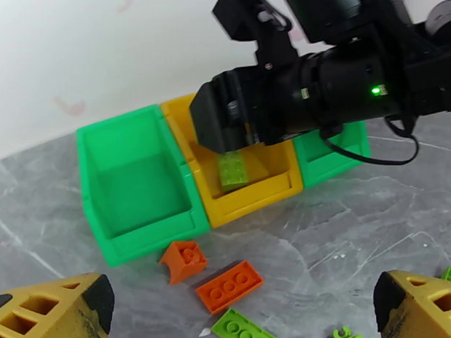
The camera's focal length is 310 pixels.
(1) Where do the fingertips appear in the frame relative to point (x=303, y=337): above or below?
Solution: above
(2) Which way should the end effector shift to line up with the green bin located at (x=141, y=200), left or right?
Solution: left
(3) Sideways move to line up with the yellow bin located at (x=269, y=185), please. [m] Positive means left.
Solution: -0.026
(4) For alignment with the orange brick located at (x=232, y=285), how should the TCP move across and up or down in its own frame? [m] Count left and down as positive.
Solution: [0.015, 0.179]
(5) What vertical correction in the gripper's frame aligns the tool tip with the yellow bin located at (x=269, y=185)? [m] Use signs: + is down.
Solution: 0.118
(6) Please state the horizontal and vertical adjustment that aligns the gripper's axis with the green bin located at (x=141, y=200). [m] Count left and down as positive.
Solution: [0.135, 0.154]
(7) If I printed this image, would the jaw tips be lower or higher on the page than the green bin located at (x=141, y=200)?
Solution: lower
